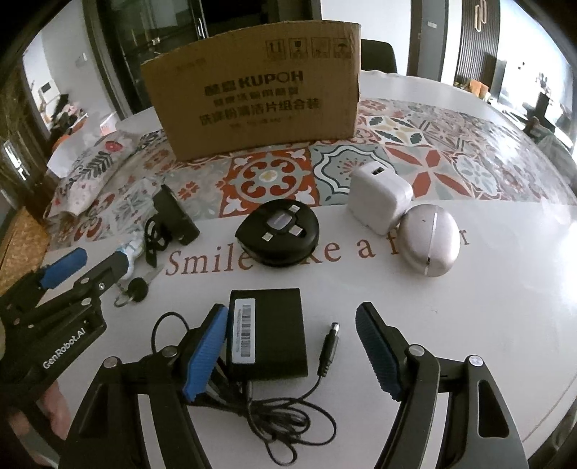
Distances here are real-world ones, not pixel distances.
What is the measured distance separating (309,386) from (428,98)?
23.32 inches

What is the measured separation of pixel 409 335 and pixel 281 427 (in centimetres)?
9.9

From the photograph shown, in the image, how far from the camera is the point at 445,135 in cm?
26.0

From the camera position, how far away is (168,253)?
18.0 cm

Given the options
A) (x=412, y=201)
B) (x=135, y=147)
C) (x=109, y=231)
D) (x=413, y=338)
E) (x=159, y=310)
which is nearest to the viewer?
(x=413, y=338)

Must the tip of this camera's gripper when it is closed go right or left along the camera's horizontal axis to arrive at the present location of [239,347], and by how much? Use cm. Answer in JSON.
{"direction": "left", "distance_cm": 2.7}

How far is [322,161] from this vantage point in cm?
22.7

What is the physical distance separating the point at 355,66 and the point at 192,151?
21.5 cm

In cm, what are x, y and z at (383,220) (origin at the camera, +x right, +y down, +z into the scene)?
(6.7, -2.0, 15.3)

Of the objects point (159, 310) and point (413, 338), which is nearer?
point (413, 338)

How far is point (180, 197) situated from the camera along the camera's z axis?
0.720ft

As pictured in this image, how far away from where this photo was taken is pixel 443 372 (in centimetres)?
6.1

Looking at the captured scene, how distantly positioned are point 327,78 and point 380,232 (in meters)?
0.165

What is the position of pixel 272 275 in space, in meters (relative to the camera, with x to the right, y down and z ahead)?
(-0.014, 0.020, 0.159)

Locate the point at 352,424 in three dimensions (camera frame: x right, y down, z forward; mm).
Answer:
(37, 106, 99)

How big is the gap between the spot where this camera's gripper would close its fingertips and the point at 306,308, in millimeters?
18

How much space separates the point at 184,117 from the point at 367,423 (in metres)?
0.321

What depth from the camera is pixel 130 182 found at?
0.853ft

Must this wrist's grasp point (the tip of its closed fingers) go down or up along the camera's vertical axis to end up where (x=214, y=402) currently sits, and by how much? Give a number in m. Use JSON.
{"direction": "down", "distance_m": 0.047}

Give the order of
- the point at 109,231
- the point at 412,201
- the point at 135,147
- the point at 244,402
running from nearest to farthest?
the point at 244,402 → the point at 412,201 → the point at 109,231 → the point at 135,147

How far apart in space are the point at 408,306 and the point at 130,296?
22.1 centimetres

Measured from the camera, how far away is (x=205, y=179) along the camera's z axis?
0.230 m

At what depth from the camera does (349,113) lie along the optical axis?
214 millimetres

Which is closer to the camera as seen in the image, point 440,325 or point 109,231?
point 440,325

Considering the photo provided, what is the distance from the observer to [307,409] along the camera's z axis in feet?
0.353

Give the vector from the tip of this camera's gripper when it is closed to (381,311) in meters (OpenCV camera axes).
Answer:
(0.060, 0.006, 0.008)

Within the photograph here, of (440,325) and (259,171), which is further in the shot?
(259,171)
